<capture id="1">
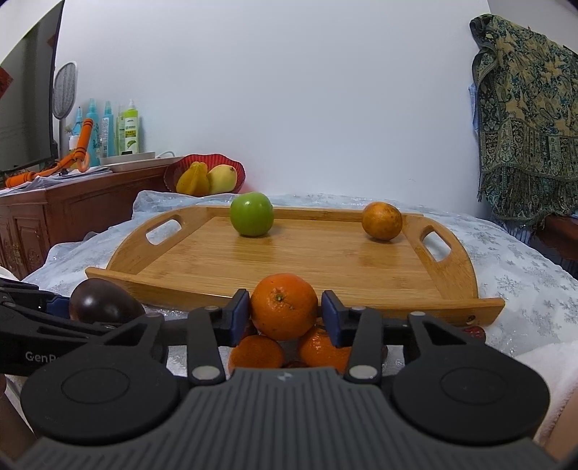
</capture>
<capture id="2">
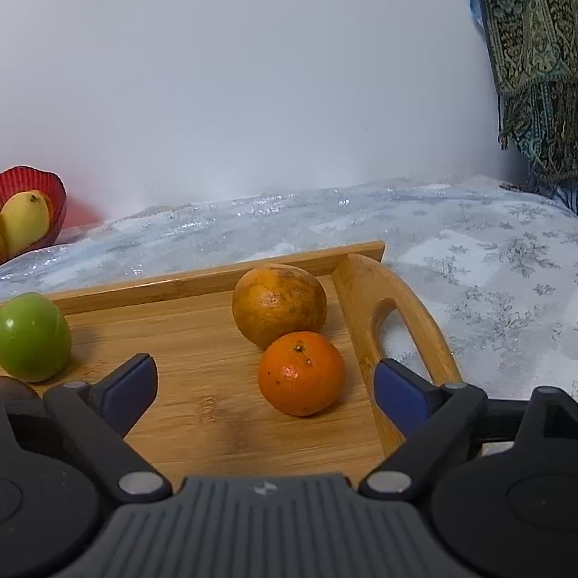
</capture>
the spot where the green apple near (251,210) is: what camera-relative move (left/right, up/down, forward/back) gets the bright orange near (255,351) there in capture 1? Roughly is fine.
3 cm left / 9 cm up / 21 cm forward
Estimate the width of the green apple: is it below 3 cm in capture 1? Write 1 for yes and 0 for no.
0
